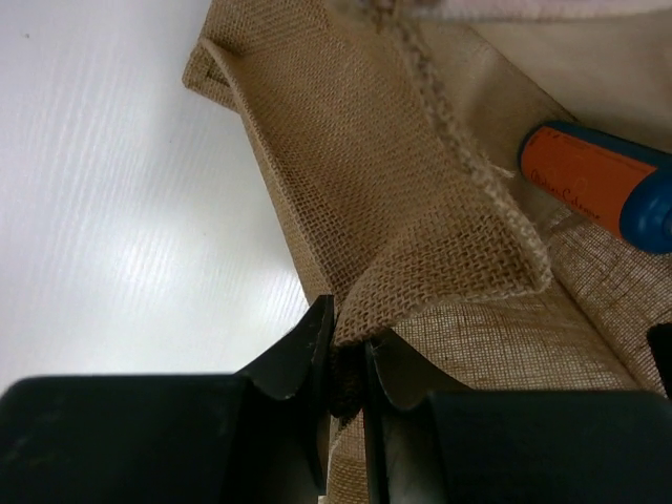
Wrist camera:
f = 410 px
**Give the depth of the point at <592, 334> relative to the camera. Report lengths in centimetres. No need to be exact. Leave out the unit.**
30

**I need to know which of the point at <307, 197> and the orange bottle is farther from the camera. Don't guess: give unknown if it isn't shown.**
orange bottle

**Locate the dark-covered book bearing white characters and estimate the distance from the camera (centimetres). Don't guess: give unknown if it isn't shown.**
unknown

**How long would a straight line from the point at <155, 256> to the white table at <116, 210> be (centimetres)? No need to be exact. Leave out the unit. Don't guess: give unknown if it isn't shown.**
4

